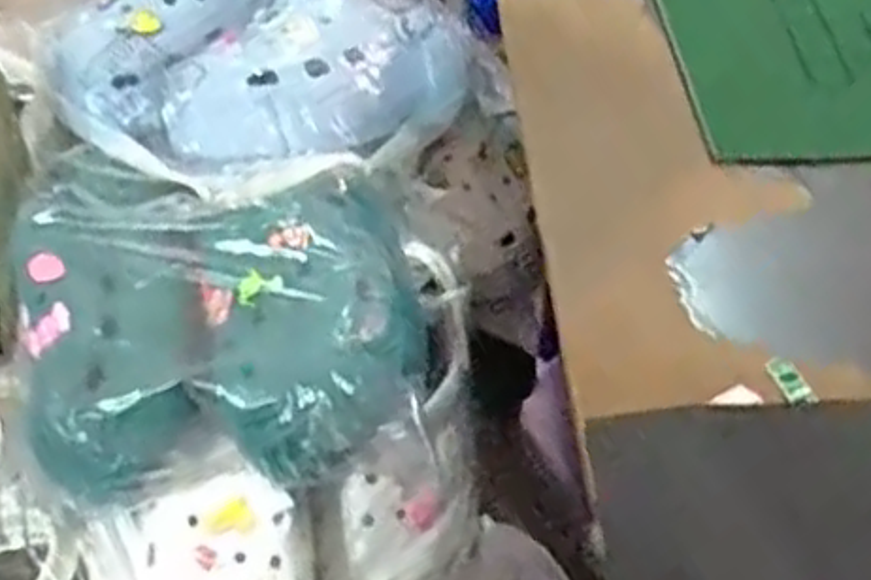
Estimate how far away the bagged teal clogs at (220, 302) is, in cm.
70.0
